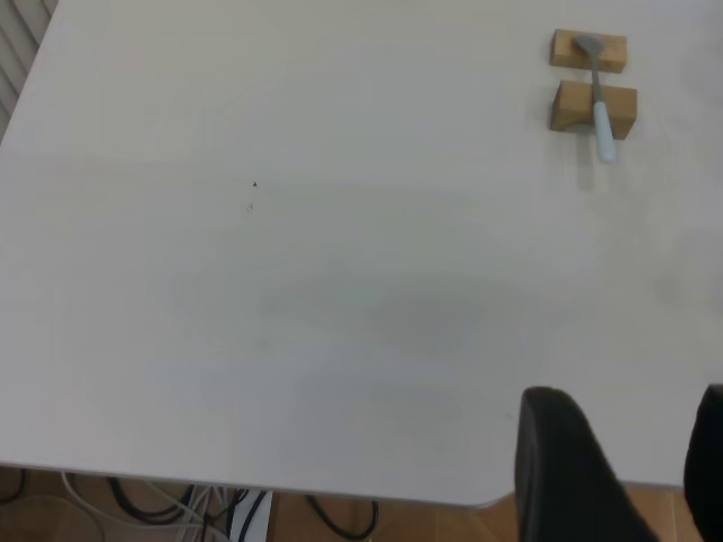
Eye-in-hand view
> How far is pixel (400, 289) from me, looking through this camera?
~0.516 m
> For this image, determine the depth of the spoon.
~0.557 m
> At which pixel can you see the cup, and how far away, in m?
not visible
> How far is pixel (58, 427) from me, looking through this camera?
~0.471 m
